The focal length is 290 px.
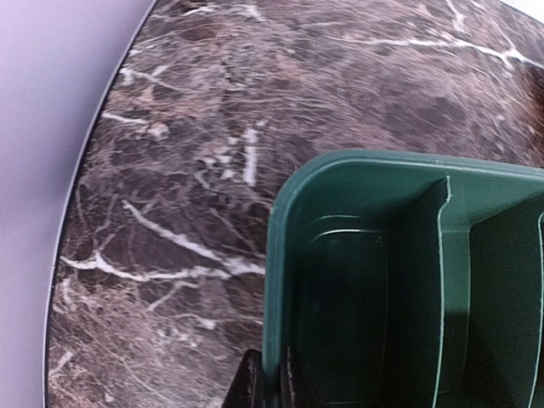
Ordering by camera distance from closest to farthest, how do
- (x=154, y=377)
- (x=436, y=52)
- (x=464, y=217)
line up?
1. (x=464, y=217)
2. (x=154, y=377)
3. (x=436, y=52)

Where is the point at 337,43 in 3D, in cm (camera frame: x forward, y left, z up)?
(19.6, -5.6, 12.4)

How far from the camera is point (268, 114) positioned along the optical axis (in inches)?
7.46

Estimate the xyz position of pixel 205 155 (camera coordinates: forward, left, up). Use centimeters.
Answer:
(18.8, 3.9, 3.2)

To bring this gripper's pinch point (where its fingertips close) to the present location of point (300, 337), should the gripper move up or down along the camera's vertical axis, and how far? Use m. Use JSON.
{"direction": "down", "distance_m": 0.024}

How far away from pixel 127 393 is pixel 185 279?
10.1 centimetres

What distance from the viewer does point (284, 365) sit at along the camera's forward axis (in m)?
0.074

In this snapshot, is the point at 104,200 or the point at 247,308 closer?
the point at 247,308

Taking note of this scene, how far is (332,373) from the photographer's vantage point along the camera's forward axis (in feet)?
0.489

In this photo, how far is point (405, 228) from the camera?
133 millimetres

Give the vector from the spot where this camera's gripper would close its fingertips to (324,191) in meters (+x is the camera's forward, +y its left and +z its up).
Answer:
(0.025, -0.022, 0.057)

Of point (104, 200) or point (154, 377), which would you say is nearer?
point (154, 377)

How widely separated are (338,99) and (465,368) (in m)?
0.203

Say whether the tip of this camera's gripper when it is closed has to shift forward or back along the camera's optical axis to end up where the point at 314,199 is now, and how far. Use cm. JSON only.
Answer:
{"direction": "forward", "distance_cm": 2.9}

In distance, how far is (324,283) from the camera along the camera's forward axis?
160 mm

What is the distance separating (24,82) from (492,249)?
344 mm

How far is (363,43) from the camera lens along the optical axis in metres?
0.194

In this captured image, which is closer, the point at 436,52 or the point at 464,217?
the point at 464,217

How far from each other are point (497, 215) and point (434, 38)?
16.0 centimetres

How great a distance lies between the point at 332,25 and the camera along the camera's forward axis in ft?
0.658

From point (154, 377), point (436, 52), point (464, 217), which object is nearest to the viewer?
point (464, 217)

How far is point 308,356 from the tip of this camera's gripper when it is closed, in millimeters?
75

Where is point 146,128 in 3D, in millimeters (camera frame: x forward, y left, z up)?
(197, 87, 56)

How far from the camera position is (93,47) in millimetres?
225

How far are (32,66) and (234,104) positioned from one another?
0.572 feet

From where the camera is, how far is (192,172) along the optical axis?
187 mm

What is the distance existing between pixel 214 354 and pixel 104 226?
4.55 inches
